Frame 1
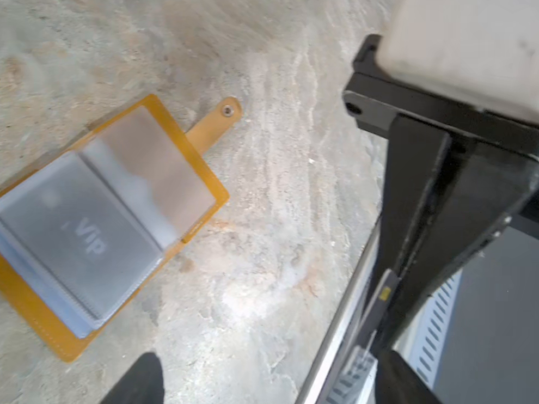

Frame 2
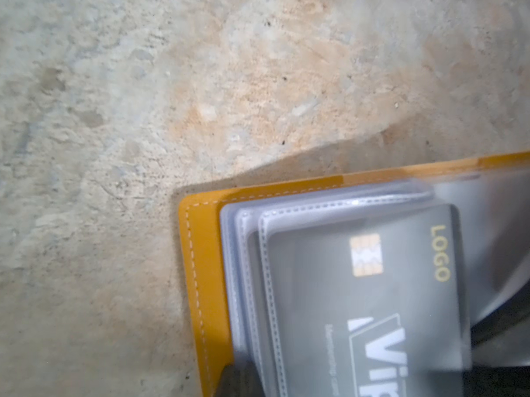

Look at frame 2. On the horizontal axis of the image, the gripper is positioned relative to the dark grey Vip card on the left.
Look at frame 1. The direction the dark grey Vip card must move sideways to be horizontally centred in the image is right.
